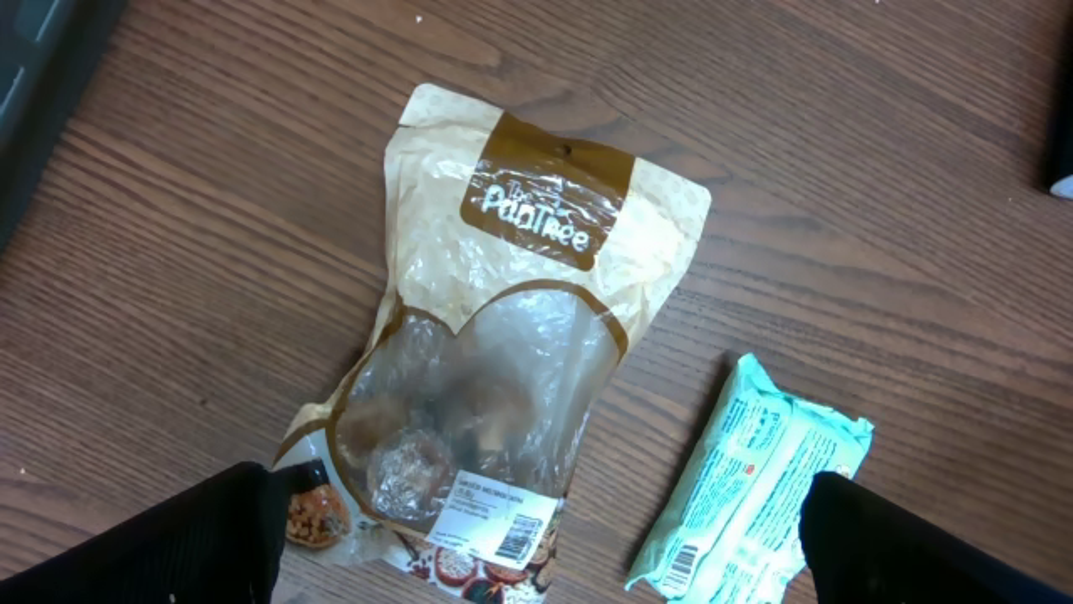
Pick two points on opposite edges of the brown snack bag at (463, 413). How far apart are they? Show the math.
Real span ~ 20.7 cm
Endpoints: (407, 570), (562, 139)
Span in pixels = sqrt((562 - 407)**2 + (570 - 139)**2) = 458 px
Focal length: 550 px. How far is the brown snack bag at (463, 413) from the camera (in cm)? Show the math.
Distance = focal length * real span / span in pixels = 550 * 20.7 / 458 = 24.9 cm
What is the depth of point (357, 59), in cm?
26.5
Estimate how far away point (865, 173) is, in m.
0.286
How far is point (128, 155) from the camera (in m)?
0.256
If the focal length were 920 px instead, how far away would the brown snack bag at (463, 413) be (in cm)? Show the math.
Distance = focal length * real span / span in pixels = 920 * 20.7 / 458 = 41.6 cm
